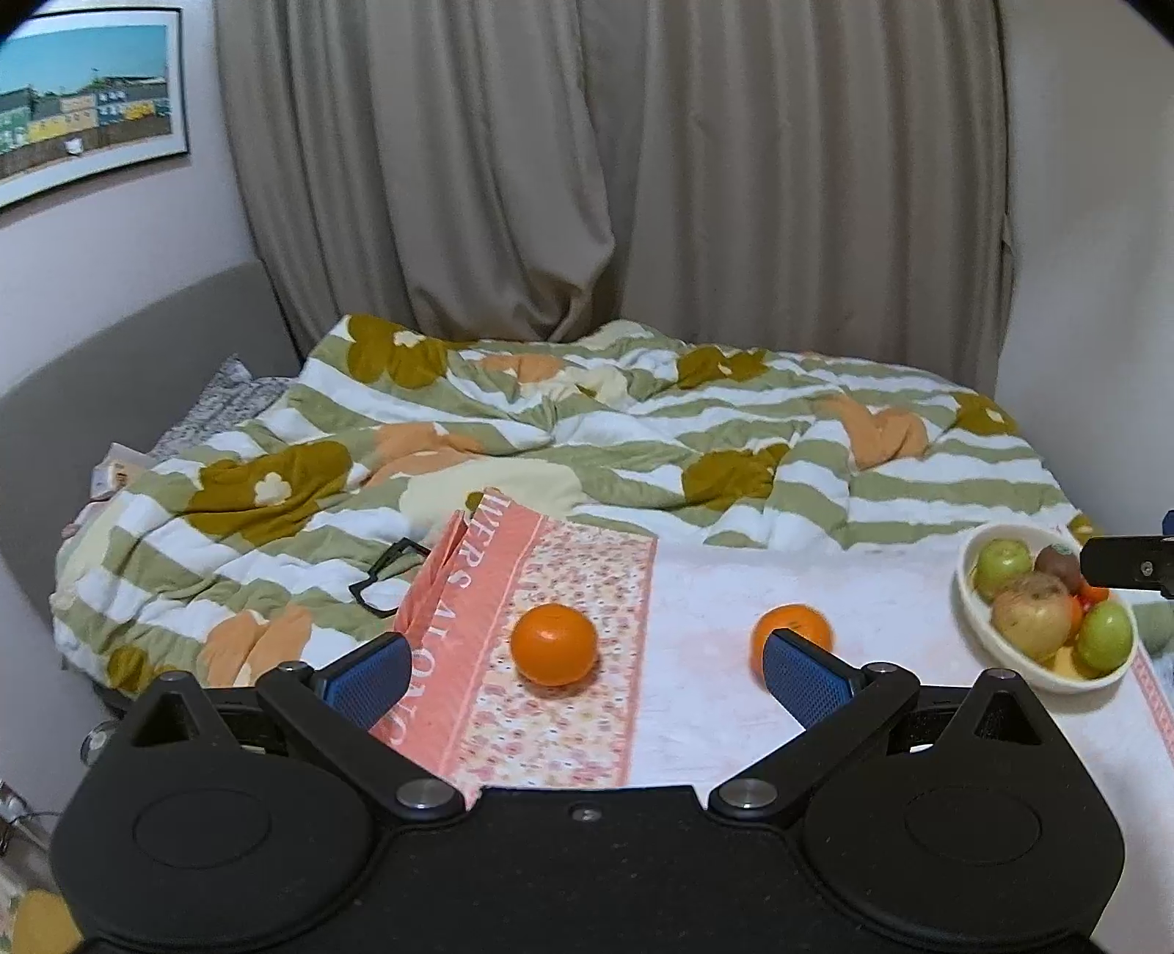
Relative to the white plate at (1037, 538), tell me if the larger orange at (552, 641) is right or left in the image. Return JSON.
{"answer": "left"}
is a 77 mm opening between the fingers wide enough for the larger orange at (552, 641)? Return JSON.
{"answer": true}
